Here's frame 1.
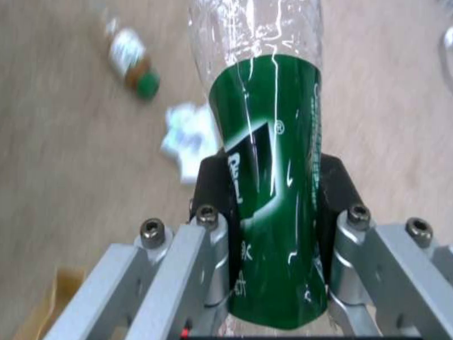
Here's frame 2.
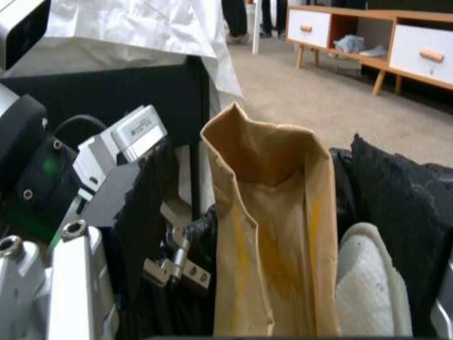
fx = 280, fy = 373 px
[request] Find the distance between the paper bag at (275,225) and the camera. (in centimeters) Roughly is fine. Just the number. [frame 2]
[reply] 17
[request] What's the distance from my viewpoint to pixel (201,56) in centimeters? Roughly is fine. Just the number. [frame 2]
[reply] 60
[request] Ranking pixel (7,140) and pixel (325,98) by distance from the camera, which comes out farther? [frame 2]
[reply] pixel (325,98)
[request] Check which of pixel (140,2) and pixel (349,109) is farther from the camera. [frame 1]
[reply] pixel (349,109)
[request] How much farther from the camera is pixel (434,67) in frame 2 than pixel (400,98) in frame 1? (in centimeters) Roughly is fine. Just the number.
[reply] 51
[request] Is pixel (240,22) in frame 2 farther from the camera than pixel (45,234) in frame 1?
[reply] yes
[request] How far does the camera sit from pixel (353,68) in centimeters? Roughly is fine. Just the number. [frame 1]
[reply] 78
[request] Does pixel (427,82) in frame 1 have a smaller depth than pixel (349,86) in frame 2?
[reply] yes
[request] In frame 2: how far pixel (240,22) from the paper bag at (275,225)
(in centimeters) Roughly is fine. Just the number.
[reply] 311
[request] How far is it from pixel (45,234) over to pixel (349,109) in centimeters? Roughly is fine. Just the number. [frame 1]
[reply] 67
